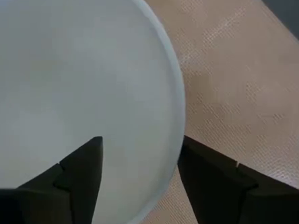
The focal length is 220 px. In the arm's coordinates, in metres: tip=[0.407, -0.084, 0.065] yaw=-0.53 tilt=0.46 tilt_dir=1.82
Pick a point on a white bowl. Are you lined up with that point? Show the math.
White bowl: at (62, 85)
Going straight down, the gripper lands at: (146, 137)
Error right in the image ≈ -0.063 m
Error up in the image ≈ 0.033 m
Image right, in the arm's axes = (cos(yaw), sin(yaw)) = (cos(-0.53), sin(-0.53)) = (0.863, -0.506)
Image up, in the arm's axes = (-sin(yaw), cos(yaw)) = (0.506, 0.863)
Move = error right × image right + error up × image up = -0.063 × (0.863, -0.506) + 0.033 × (0.506, 0.863) = (-0.038, 0.060) m
Goal = tip + move = (0.407, -0.084) + (-0.038, 0.060) = (0.369, -0.024) m
Distance to move = √((-0.038)² + 0.060²) = 0.071 m
Lined up (within 0.02 m)? 0.071 ≥ 0.02, so no
